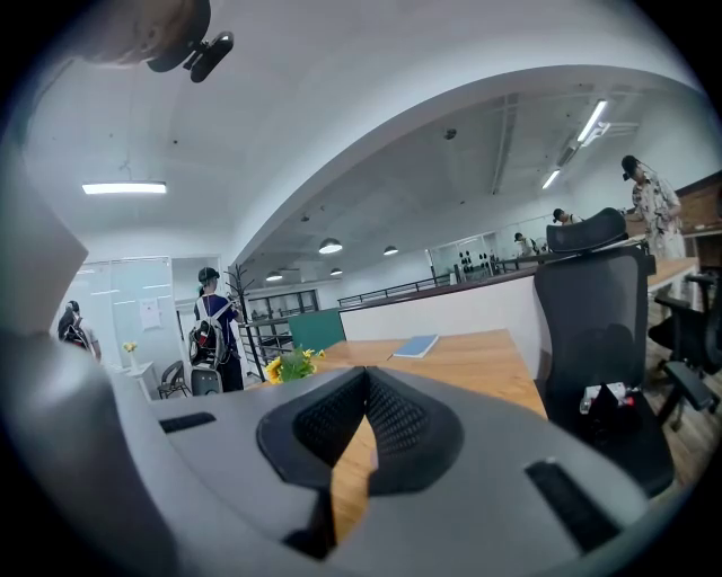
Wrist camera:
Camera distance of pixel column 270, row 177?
about 177.7 centimetres
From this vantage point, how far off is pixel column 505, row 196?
about 366.1 centimetres
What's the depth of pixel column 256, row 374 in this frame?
about 247.9 centimetres
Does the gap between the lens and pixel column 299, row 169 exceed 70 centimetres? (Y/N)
Y
